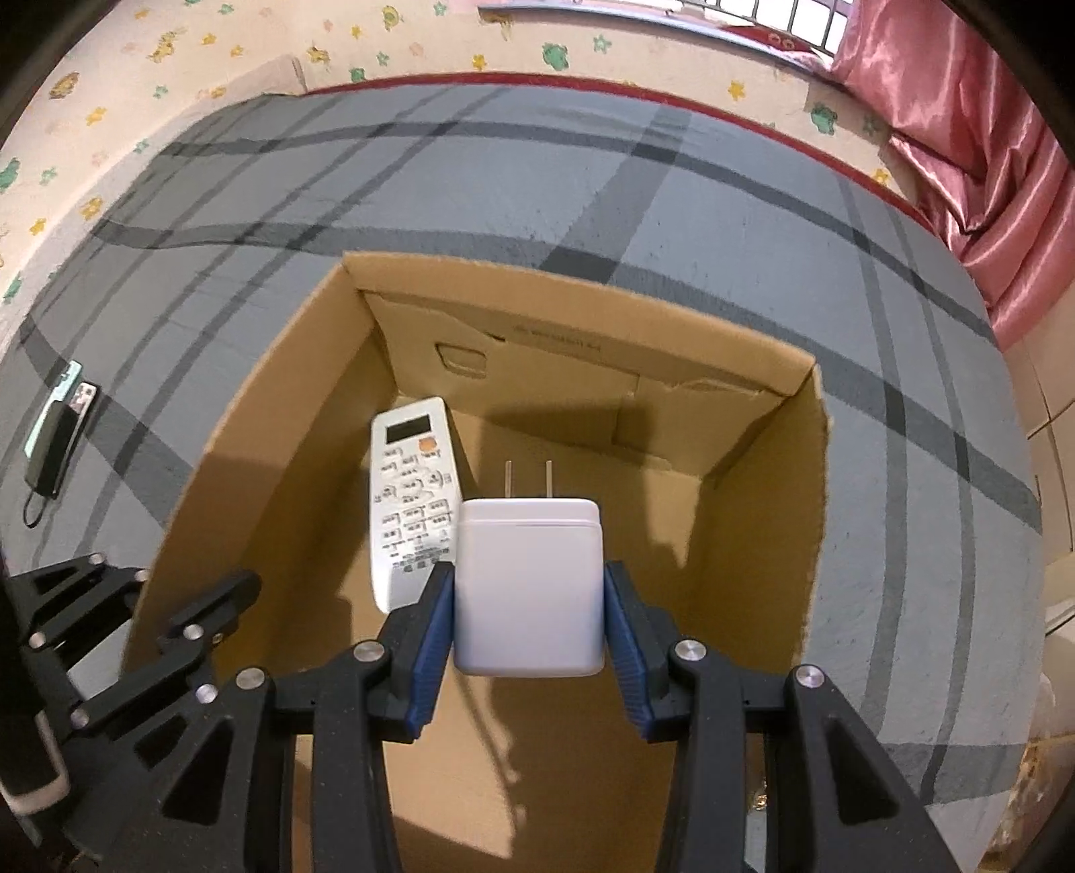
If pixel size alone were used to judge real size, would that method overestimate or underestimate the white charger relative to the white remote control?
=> overestimate
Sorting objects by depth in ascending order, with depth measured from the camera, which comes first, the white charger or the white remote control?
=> the white charger
